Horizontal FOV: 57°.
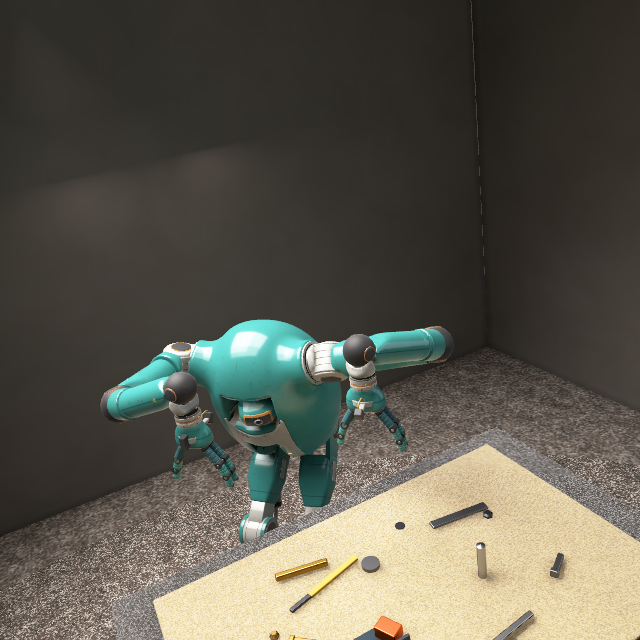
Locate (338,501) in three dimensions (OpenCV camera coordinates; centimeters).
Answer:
(5.2, 50.6, 162.5)

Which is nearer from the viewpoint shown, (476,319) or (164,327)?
(164,327)

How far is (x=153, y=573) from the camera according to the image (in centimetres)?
245.1

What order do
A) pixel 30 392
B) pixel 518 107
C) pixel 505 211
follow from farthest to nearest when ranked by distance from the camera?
pixel 505 211 > pixel 518 107 > pixel 30 392

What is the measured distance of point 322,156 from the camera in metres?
3.066

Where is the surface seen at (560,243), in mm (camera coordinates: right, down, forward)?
(1298, -413, 3146)

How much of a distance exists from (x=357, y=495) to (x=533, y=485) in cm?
47.4

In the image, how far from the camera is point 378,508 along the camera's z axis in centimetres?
156.1

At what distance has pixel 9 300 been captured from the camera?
258.2 cm

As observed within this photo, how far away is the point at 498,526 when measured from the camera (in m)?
1.435

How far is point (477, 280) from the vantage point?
376.9 centimetres

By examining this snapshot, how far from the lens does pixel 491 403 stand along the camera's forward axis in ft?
10.804

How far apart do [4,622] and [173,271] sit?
1.636 m

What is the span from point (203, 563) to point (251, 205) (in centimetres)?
190.9

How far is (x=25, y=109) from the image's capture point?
242.2 cm

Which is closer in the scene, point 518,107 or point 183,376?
point 183,376

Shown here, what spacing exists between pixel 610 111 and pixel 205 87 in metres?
1.866

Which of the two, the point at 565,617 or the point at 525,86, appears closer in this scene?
the point at 565,617

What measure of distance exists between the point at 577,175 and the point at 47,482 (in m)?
3.043

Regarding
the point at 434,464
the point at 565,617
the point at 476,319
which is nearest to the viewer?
the point at 565,617

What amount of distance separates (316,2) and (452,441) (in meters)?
2.292

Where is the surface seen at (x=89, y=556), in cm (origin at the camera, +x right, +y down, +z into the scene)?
(-103.2, 105.9, 260.9)

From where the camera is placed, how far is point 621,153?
2.674 metres
